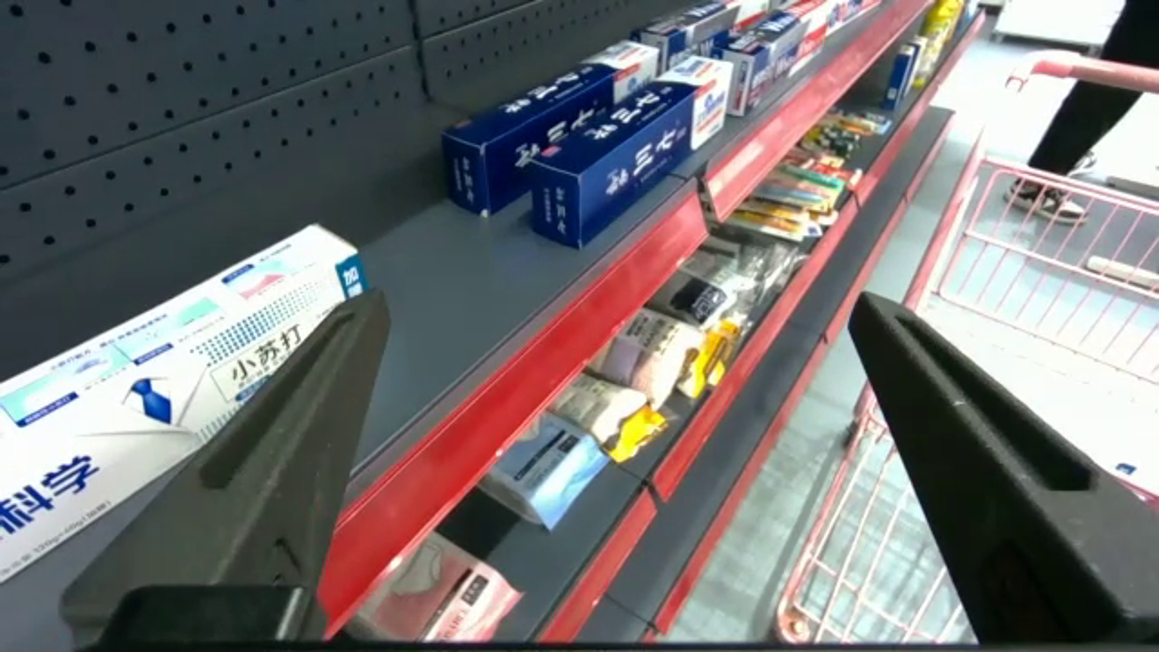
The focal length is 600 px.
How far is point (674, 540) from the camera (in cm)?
111.6
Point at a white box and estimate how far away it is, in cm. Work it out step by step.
Location: (707, 73)
Edges: (688, 58), (722, 126)
Size in pixels = √((722 − 688)² + (126 − 58)²) = 76 px
True size ≈ 6.3 cm
Distance from the camera = focal length × true size ÷ size in pixels = 600 × 6.3 ÷ 76 = 49.7 cm
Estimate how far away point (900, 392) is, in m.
0.114
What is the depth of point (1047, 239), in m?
1.965
